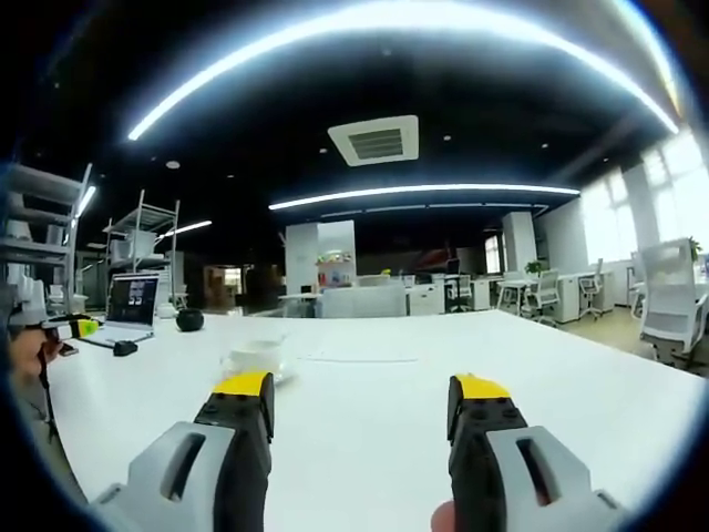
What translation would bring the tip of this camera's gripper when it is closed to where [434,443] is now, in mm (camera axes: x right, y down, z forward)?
(72, 142, 69)

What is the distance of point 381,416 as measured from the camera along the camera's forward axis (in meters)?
0.273

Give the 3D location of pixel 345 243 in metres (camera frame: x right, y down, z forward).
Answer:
(-0.278, -0.449, 4.358)

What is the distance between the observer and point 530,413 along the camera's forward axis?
0.197 m

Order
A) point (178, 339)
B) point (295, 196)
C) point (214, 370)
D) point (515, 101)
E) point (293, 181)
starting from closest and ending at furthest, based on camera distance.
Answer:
point (214, 370) < point (178, 339) < point (515, 101) < point (293, 181) < point (295, 196)

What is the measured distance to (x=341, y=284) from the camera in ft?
13.848

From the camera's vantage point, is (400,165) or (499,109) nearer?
(499,109)

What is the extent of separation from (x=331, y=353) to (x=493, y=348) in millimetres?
415

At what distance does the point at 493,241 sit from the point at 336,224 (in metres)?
3.941

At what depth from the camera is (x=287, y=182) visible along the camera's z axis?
348.7cm

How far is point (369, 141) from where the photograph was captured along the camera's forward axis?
92.70 inches

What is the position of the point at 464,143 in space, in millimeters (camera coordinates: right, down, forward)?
(1344, -1590, 2487)

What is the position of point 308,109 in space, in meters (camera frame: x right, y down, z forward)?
(-0.512, -1.575, 1.906)

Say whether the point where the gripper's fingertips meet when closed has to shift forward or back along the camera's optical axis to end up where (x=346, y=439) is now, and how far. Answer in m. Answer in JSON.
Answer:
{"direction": "forward", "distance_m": 0.095}

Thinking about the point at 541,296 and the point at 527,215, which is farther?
the point at 527,215

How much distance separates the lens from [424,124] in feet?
7.211

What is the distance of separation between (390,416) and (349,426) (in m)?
0.059

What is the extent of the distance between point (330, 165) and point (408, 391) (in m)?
3.256

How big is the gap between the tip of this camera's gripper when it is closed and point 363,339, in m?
0.606

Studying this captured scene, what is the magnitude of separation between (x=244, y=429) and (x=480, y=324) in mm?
857

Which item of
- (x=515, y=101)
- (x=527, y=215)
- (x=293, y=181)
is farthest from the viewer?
(x=527, y=215)

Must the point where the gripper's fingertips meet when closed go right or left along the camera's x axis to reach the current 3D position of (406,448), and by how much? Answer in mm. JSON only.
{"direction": "right", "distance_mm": 39}

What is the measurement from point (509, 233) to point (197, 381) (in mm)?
6508

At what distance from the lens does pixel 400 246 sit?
5.331m

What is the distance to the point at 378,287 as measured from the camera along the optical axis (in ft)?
4.055

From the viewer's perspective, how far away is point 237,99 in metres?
1.566
